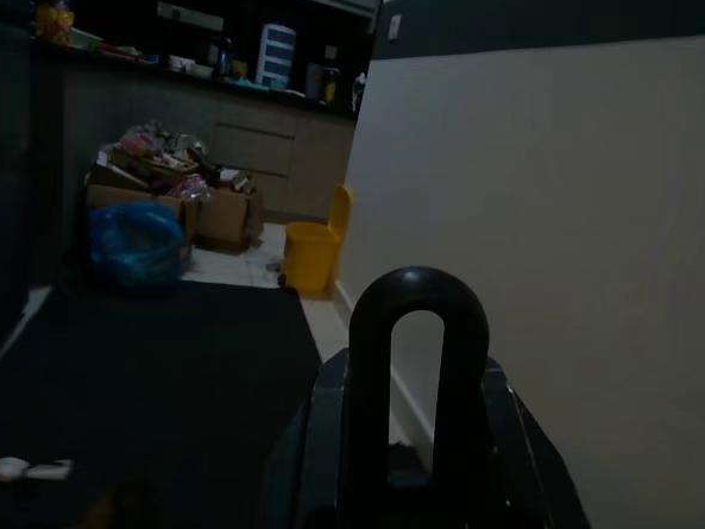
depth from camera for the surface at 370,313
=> 8 cm.
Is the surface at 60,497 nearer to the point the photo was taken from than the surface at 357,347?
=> Nope.
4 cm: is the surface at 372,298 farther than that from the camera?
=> Yep.
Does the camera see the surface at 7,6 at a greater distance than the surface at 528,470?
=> Yep.
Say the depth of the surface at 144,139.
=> 185 cm.
